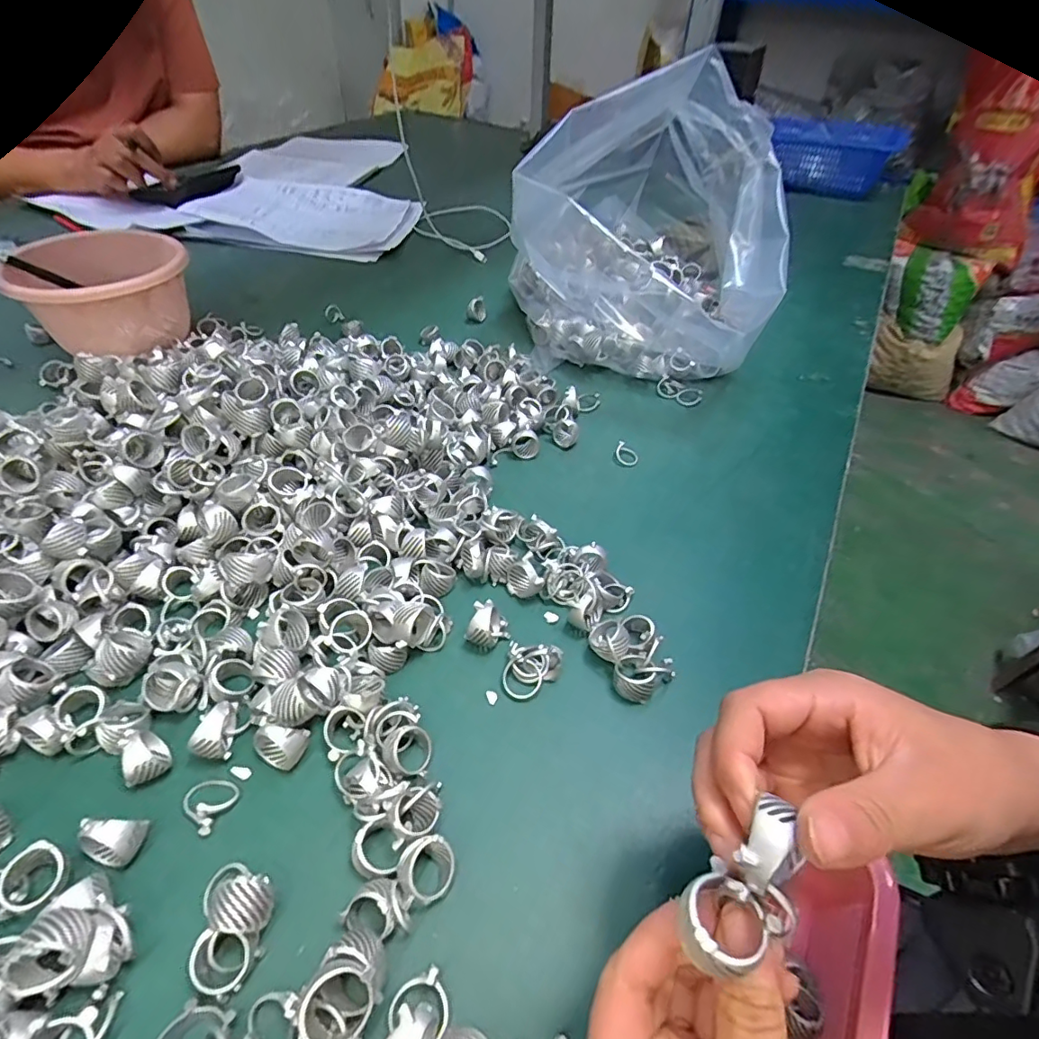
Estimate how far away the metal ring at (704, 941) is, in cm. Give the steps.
Endpoints: (723, 873), (723, 977)
Actual span: about 2.8 cm
Span in pixels = 977 - 873 = 104 px
Focal length: about 540 px
Depth = focal length * actual span / span in pixels = 540 * 2.8 / 104 = 14.5 cm
